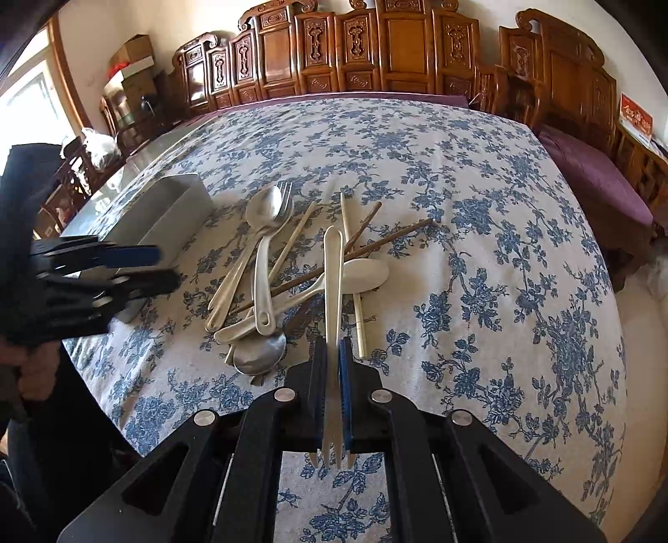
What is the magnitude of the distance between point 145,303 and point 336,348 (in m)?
0.250

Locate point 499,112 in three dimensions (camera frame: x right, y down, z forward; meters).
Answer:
(0.468, -0.475, 0.486)

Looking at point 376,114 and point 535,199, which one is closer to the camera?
point 535,199

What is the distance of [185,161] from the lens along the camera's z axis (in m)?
0.480

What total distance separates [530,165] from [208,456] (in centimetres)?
51.2

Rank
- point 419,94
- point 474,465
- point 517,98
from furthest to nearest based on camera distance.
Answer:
point 419,94
point 517,98
point 474,465

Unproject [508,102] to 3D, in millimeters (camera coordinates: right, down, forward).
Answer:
(487, -498, 452)

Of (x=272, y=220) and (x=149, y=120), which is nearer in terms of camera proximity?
(x=272, y=220)

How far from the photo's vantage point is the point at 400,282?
0.691 feet

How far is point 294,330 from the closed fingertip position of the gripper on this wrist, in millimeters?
75

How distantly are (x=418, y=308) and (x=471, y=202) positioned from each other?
0.161 m

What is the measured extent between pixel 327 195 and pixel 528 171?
0.325 meters

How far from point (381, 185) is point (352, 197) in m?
0.043

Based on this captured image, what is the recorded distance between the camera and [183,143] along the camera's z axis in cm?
58.6

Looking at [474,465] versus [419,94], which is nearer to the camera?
[474,465]

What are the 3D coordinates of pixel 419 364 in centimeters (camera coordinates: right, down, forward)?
(6.1, 5.8, 16.8)

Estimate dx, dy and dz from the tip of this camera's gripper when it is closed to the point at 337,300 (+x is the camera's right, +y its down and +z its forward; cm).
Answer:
(0.1, -2.6, 0.9)

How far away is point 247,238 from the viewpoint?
272 mm

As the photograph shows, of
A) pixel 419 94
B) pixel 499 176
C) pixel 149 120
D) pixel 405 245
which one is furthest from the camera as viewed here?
pixel 149 120

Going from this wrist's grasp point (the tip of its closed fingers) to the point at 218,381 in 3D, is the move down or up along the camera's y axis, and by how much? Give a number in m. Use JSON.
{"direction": "down", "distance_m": 0.043}

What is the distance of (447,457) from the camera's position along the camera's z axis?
58 millimetres

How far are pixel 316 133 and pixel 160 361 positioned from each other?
0.443 metres

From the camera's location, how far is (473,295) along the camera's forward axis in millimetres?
192

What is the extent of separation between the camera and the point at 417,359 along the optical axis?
6.70 inches

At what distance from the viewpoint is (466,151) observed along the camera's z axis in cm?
33.5

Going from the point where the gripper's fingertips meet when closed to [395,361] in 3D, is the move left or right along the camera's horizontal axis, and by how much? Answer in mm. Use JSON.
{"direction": "right", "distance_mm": 43}

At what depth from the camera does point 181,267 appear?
26.3 cm
